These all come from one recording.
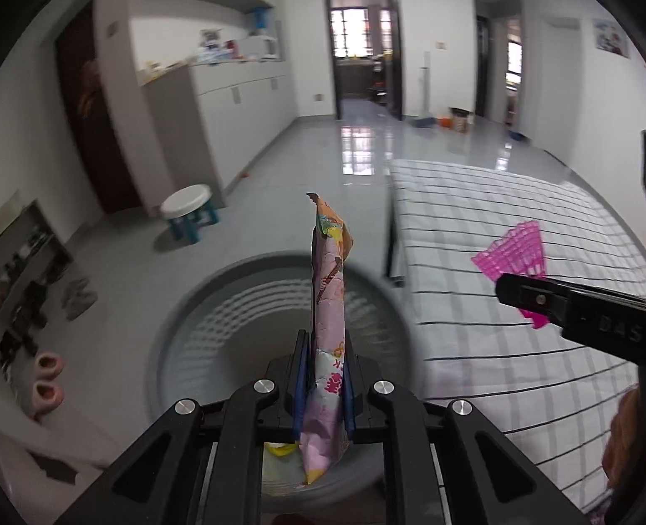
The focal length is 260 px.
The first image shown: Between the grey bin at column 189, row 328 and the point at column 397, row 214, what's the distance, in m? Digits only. 0.331
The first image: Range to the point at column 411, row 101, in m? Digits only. 2.471
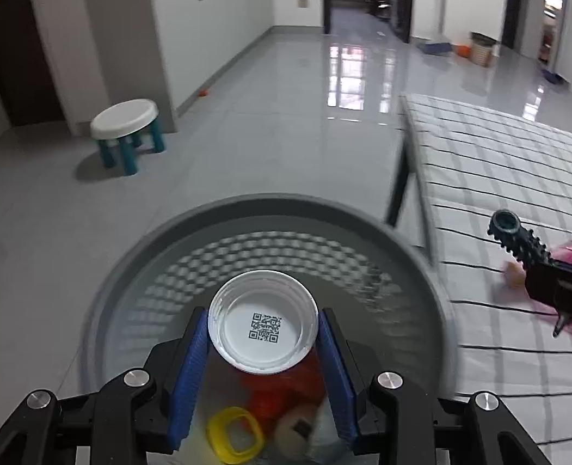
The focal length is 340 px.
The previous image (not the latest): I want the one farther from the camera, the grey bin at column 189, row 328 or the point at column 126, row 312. point at column 126, row 312
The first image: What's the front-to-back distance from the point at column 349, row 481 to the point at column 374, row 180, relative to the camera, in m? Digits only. 1.361
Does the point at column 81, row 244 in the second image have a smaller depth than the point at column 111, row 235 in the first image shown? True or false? True
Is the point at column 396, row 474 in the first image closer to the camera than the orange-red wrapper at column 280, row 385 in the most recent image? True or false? True
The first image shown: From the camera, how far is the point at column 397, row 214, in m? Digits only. 0.381
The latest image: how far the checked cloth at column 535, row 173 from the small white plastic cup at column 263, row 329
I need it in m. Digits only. 0.462
